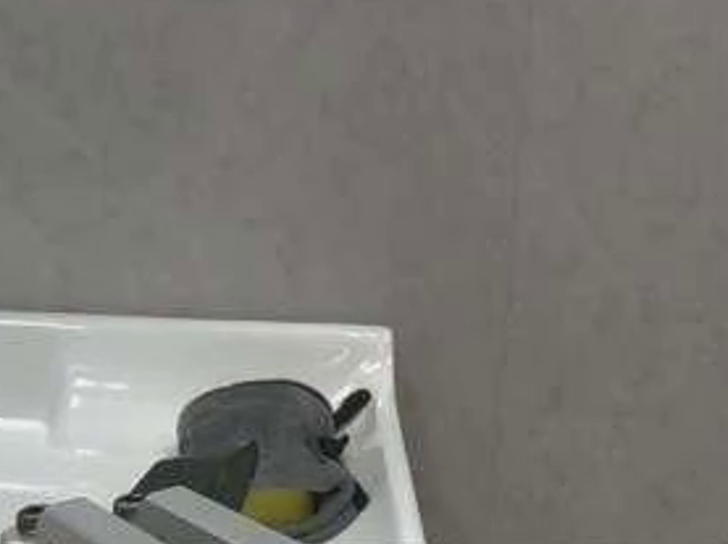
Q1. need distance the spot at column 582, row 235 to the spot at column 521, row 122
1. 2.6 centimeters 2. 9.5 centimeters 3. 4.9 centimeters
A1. 2.

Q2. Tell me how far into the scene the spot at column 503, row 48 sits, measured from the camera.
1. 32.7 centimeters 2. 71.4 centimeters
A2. 2.

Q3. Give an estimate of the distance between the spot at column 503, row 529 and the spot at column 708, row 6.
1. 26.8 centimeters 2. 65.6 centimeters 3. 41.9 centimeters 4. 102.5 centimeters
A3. 3.

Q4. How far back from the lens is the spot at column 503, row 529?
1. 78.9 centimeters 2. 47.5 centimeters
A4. 1.

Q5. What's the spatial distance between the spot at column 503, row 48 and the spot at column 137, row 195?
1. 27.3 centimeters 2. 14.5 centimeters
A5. 1.

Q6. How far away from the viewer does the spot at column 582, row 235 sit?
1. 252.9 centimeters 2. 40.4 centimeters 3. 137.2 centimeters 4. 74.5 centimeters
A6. 4.

